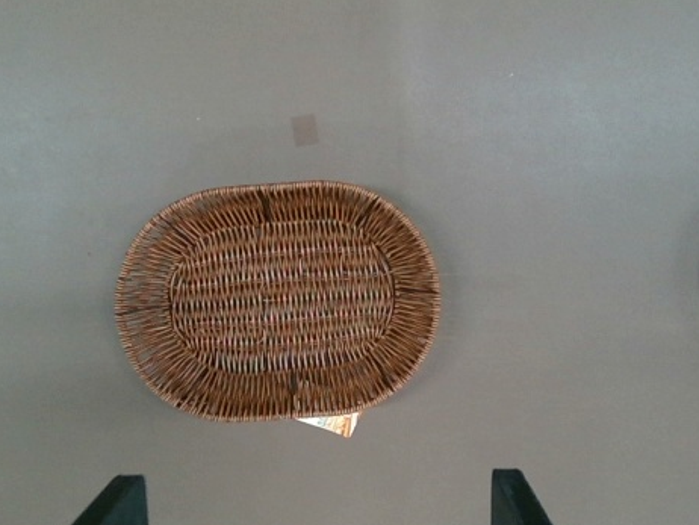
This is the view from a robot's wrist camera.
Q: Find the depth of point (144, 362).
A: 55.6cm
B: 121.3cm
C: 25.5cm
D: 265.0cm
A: A: 55.6cm
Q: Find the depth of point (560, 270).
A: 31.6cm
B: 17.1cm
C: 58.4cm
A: C: 58.4cm
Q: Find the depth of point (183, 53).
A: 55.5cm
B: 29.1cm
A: A: 55.5cm
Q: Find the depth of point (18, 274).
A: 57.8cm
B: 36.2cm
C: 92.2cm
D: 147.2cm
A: A: 57.8cm
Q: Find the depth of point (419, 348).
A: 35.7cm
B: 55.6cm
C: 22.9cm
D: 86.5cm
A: B: 55.6cm
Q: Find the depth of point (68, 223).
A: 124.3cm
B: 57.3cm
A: B: 57.3cm
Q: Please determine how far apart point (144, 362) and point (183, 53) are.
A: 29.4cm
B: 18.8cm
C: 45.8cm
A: A: 29.4cm
